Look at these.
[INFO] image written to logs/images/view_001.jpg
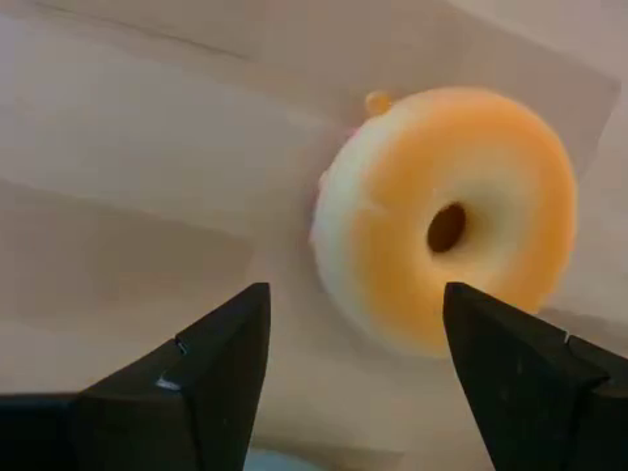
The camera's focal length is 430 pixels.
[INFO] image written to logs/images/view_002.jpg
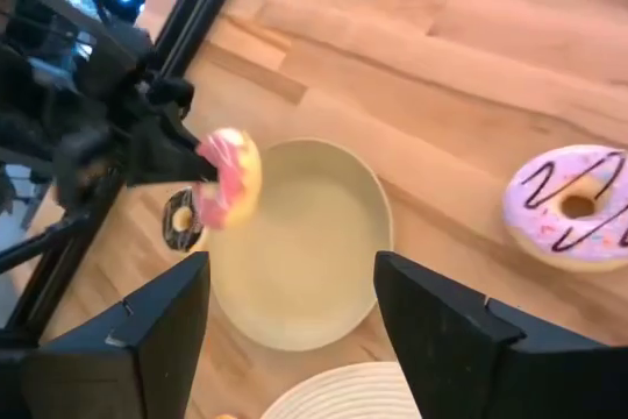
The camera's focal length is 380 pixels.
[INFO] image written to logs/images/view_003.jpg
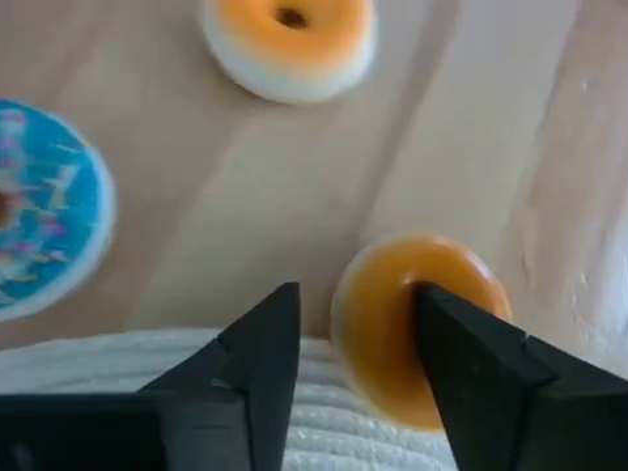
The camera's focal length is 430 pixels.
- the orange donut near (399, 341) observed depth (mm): 103
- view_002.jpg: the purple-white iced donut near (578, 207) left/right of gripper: right
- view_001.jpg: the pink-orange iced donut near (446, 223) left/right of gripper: right
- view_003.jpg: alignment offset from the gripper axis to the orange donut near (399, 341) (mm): right by 7 / down by 5
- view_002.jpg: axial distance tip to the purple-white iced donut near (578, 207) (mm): 139
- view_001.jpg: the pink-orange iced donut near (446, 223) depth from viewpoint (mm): 150
